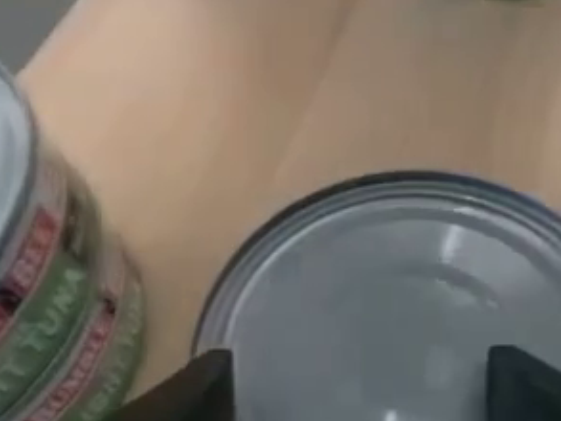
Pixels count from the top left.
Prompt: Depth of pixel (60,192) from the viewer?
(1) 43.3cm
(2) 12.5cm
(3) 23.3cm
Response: (2)

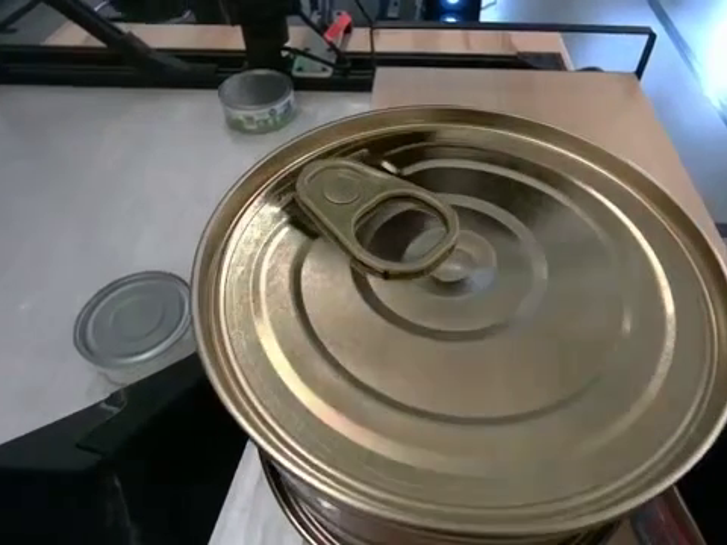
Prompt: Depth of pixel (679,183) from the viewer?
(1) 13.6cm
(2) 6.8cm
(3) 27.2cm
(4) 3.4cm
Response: (3)

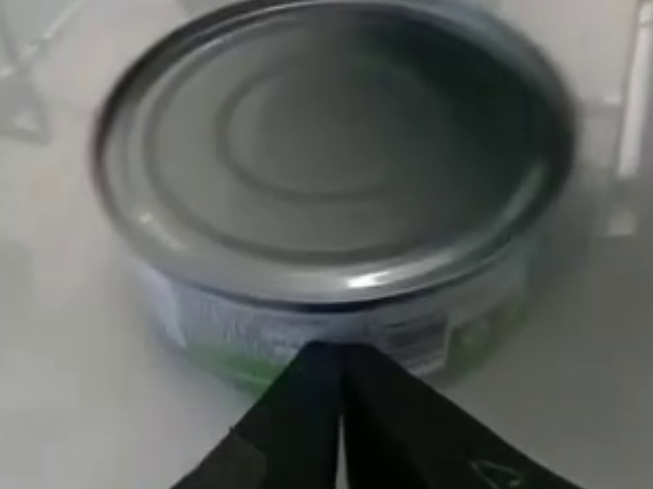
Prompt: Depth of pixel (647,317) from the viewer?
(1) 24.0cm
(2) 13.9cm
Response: (2)

